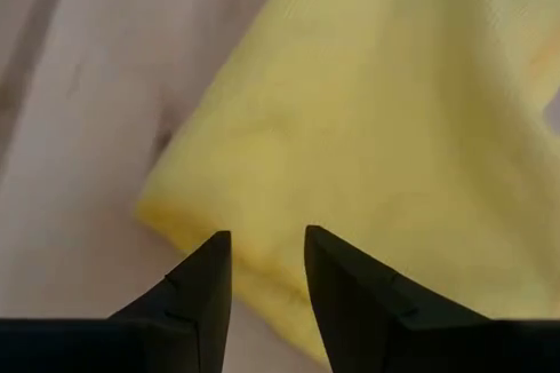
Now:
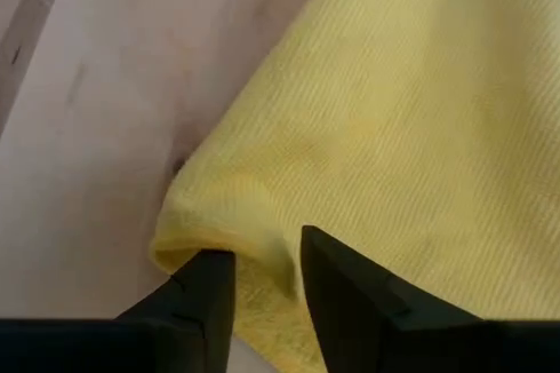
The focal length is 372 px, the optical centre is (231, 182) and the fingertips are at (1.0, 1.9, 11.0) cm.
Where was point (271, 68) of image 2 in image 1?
[241, 56]
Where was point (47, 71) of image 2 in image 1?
[54, 68]
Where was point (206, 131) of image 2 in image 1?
[186, 112]
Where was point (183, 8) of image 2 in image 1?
[163, 8]
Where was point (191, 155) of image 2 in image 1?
[175, 134]
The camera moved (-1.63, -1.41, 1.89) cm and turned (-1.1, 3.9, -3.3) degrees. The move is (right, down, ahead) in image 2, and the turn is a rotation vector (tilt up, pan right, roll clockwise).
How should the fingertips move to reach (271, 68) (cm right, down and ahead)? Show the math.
Same point in image 1: (241, 56)
Lens distortion: small
Without the rotation = (241, 56) rotated by (1.1, -3.9, 3.3) degrees = (223, 48)
Parallax in x = 223 - 271 = -48 px
Pixels from centre = 223 - 231 = -8 px
Depth = (focal length · move right - pixels from centre · move ahead) / parallax = (372 · (-1.63) - (-8) · 1.89) / (-48) = (-606.36 - (-15.12)) / (-48) = -591.24 / (-48) = 12.3 cm
Right of the camera = (x - centre x) · depth / focal length = (271 - 231) · 12.3 / 372 = 1.3 cm
Down from the camera = (y - centre y) · depth / focal length = (68 - 182) · 12.3 / 372 = -3.8 cm
Offset = (right, down, depth) - fingertips = (1.3, -3.8, 12.3) - (1.0, 1.9, 11.0) = (0.3, -5.7, 1.3) cm
Between the fingers? no
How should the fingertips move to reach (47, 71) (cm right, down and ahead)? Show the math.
Same point in image 1: (54, 68)
Lens distortion: small
Without the rotation = (54, 68) rotated by (1.1, -3.9, 3.3) degrees = (28, 45)
Parallax in y = 45 - 71 = -26 px
Pixels from centre = 45 - 182 = -137 px
Depth = (focal length · move down - pixels from centre · move ahead) / parallax = (372 · (-1.41) - (-137) · 1.89) / (-26) = (-524.52 - (-258.93)) / (-26) = -265.59 / (-26) = 10.2 cm
Right of the camera = (x - centre x) · depth / focal length = (47 - 231) · 10.2 / 372 = -5.0 cm
Down from the camera = (y - centre y) · depth / focal length = (71 - 182) · 10.2 / 372 = -3.0 cm
Offset = (right, down, depth) - fingertips = (-5.0, -3.0, 10.2) - (1.0, 1.9, 11.0) = (-6.0, -4.9, -0.8) cm
Between the fingers? no
